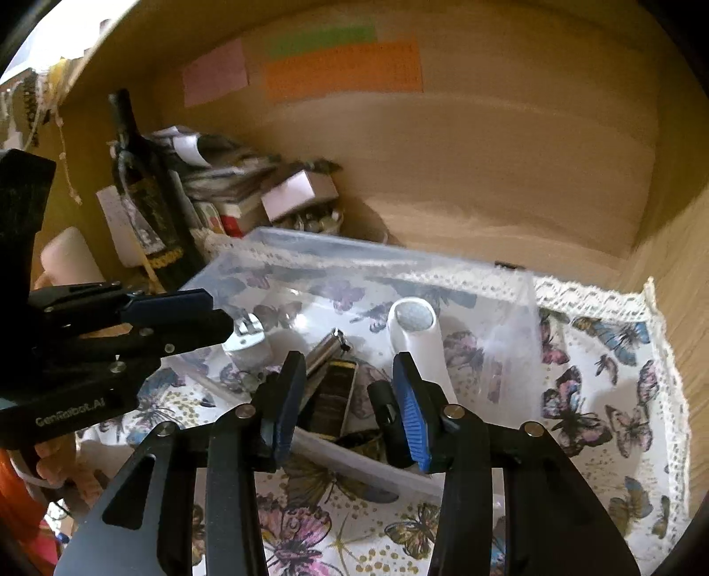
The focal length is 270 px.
Prompt: Locate a dark bottle and estimate the distance from the camera (millimetres).
Response: (146,195), 242 mm

